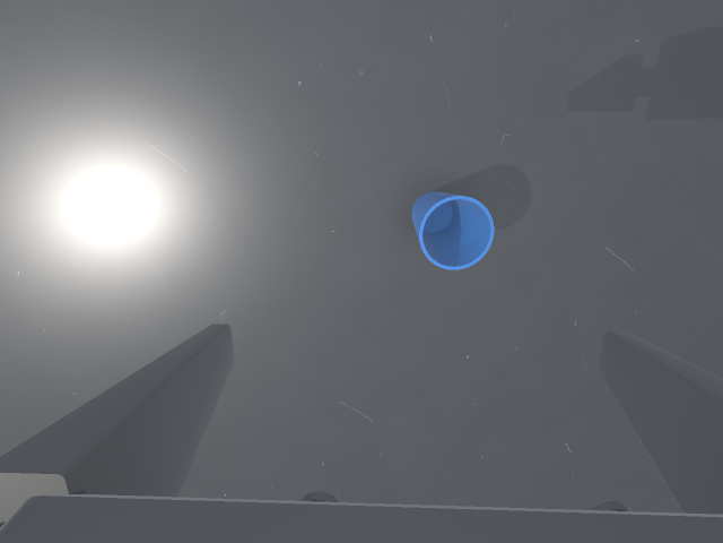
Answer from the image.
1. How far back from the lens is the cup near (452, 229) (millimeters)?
around 468 mm
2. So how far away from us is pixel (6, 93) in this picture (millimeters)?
around 421 mm
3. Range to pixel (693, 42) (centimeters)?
around 44.5 cm
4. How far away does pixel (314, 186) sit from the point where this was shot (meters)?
around 0.464 m
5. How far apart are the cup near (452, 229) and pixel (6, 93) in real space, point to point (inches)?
around 17.3 in
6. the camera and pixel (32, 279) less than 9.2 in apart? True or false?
false
